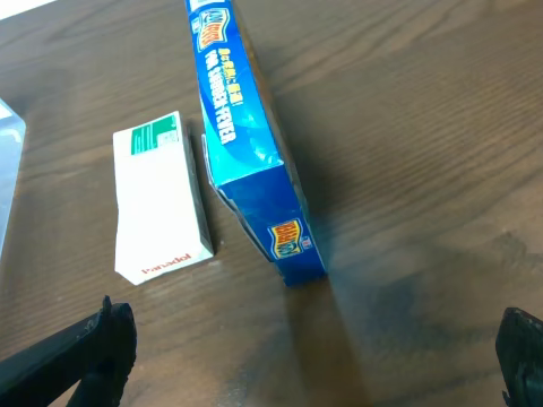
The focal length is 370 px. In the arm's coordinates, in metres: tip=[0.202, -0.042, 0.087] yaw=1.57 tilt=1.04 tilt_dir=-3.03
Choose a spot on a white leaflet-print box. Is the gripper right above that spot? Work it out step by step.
White leaflet-print box: pixel (162, 239)
Where the gripper would land: (355, 390)
Error right in the picture ≈ -0.104 m
Error up in the picture ≈ 0.077 m
Picture right, in the arm's axes = (cos(yaw), sin(yaw)) = (cos(1.57), sin(1.57)) = (0.001, 1.000)
Picture up, in the arm's axes = (-sin(yaw), cos(yaw)) = (-1.000, 0.001)
Move = error right × picture right + error up × picture up = -0.104 × (0.001, 1.000) + 0.077 × (-1.000, 0.001) = (-0.077, -0.104) m
New position = tip + move = (0.202, -0.042) + (-0.077, -0.104) = (0.125, -0.146) m
Distance to move = √((-0.077)² + (-0.104)²) = 0.129 m
Lined up (within 0.02 m)? 0.129 ≥ 0.02, so no
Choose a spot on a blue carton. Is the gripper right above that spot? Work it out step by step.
Blue carton: pixel (249, 164)
Where the gripper would land: (355, 390)
Error right in the picture ≈ -0.021 m
Error up in the picture ≈ 0.054 m
Picture right, in the arm's axes = (cos(yaw), sin(yaw)) = (cos(1.57), sin(1.57)) = (0.001, 1.000)
Picture up, in the arm's axes = (-sin(yaw), cos(yaw)) = (-1.000, 0.001)
Move = error right × picture right + error up × picture up = -0.021 × (0.001, 1.000) + 0.054 × (-1.000, 0.001) = (-0.054, -0.021) m
New position = tip + move = (0.202, -0.042) + (-0.054, -0.021) = (0.148, -0.063) m
Distance to move = √((-0.054)² + (-0.021)²) = 0.058 m
Lined up (within 0.02 m)? 0.058 ≥ 0.02, so no
